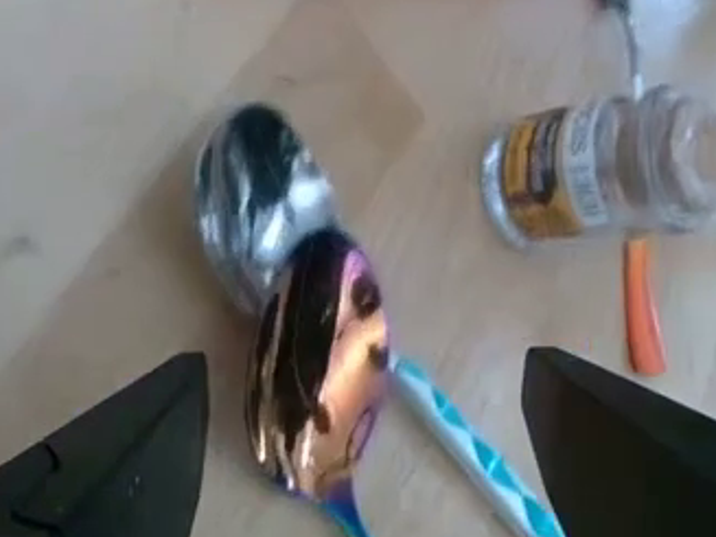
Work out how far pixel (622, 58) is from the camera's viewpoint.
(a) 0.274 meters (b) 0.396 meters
(a) 0.274 meters
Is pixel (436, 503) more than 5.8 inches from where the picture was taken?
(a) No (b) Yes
(b) Yes
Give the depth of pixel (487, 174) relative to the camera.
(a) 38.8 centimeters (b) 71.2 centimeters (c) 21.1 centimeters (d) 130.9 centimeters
(c) 21.1 centimeters
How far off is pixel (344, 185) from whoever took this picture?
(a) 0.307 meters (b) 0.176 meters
(b) 0.176 meters
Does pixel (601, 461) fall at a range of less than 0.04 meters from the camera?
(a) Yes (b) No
(b) No
